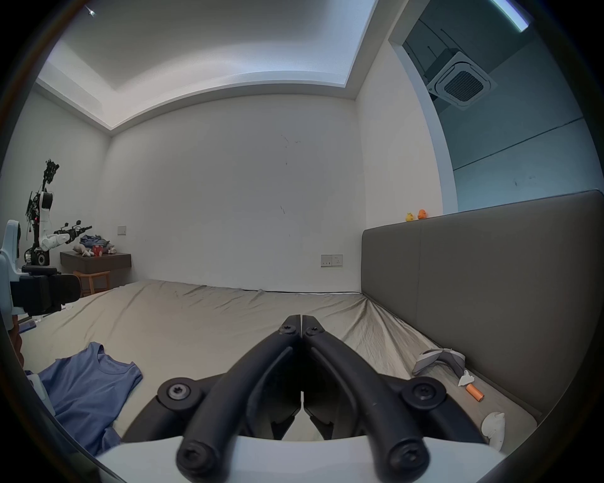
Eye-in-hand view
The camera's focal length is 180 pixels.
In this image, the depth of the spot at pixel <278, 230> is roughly 1368 mm.
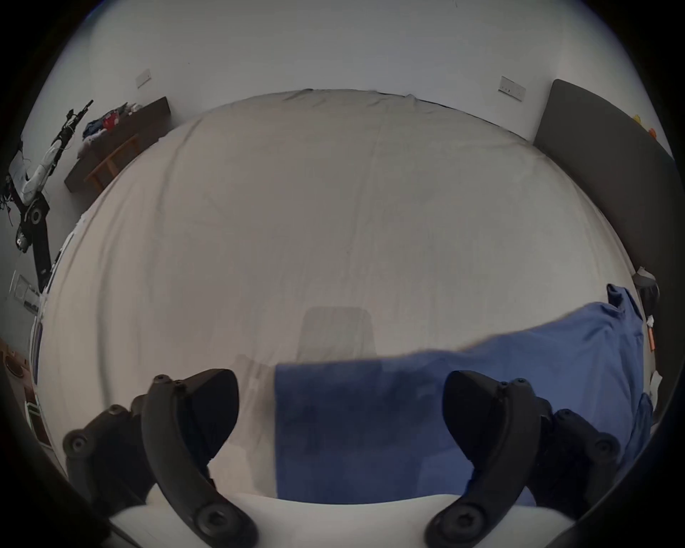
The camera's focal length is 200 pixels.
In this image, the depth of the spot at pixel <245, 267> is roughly 149 mm.
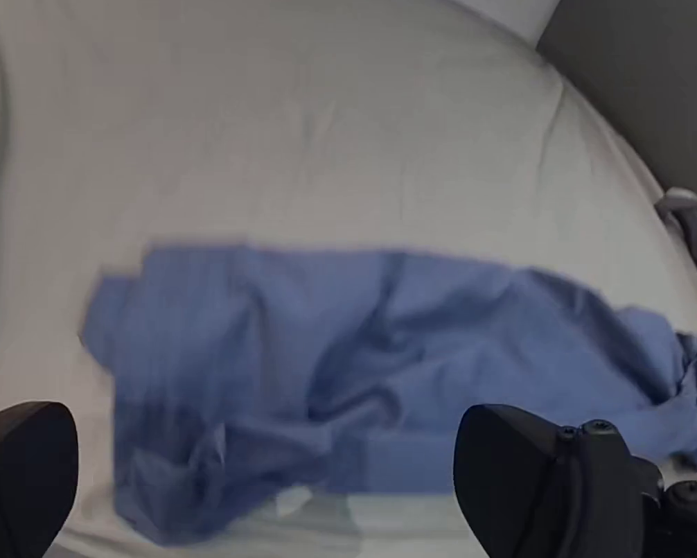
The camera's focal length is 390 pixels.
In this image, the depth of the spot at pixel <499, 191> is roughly 415 mm.
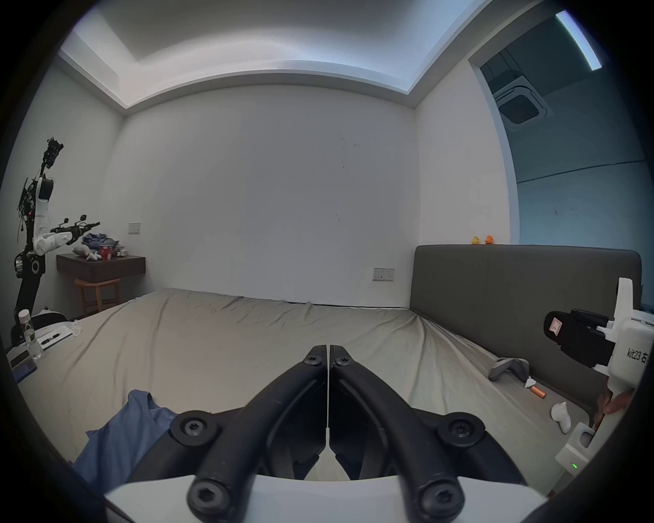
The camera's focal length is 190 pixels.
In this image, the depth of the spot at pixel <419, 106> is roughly 1267 mm.
